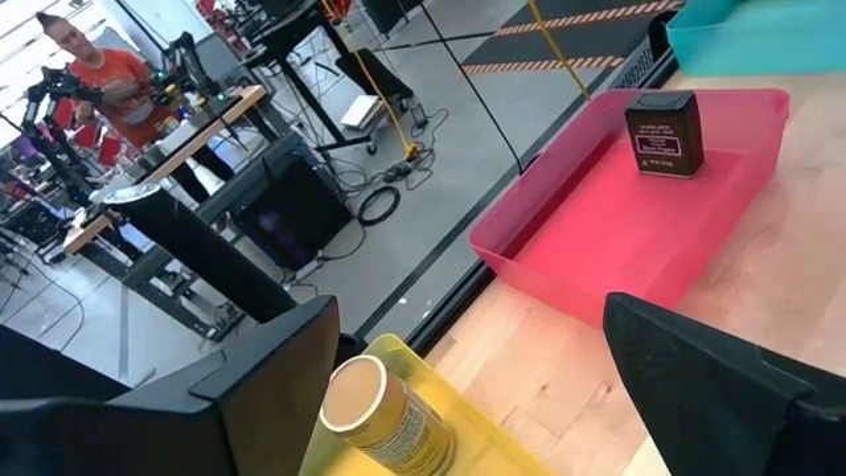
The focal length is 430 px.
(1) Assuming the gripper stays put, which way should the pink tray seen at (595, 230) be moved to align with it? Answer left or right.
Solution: left
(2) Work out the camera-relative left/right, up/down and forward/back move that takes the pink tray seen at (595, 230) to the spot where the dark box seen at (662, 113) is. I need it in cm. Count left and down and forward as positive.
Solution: [-4.6, -10.9, -4.5]
